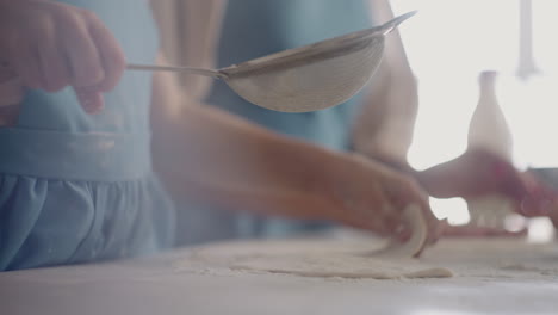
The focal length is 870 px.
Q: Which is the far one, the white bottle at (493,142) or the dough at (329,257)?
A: It would be the white bottle.
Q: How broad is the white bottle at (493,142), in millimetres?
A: My estimate is 78 mm.
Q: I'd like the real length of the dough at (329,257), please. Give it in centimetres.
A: Best guess, 27.3 cm.
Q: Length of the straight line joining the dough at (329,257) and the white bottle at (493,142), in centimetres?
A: Roughly 67.1 cm in a straight line.
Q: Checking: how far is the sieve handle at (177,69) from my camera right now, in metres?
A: Depth: 0.792 m.
